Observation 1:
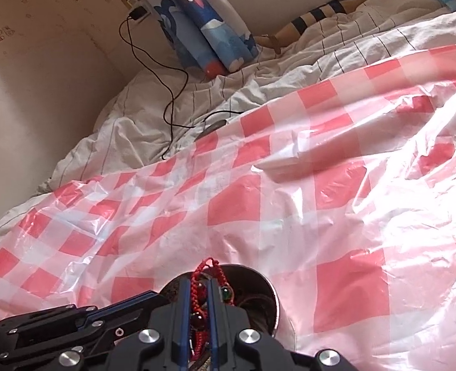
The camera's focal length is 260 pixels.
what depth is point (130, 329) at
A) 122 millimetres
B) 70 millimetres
A
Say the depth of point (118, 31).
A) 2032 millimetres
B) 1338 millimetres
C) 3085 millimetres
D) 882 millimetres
D
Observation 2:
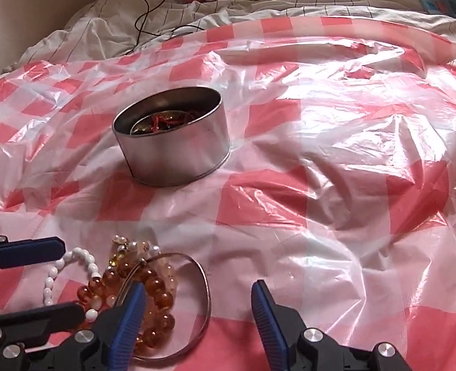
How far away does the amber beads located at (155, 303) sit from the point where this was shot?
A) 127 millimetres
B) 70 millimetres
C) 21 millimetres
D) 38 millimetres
A
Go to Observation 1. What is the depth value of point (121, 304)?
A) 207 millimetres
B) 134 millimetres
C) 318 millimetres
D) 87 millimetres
B
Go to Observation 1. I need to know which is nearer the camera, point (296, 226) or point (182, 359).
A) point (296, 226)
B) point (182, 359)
B
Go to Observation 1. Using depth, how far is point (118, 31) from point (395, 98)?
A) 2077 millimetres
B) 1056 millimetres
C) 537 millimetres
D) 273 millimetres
B
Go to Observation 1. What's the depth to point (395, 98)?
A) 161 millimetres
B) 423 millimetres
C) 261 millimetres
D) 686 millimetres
C
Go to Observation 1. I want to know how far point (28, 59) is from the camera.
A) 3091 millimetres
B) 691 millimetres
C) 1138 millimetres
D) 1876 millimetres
B
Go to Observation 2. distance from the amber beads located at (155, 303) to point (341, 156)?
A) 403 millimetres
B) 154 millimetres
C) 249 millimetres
B
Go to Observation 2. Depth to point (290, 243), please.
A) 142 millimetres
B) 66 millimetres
A
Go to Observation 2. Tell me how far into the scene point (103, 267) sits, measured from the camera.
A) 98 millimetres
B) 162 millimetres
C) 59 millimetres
B
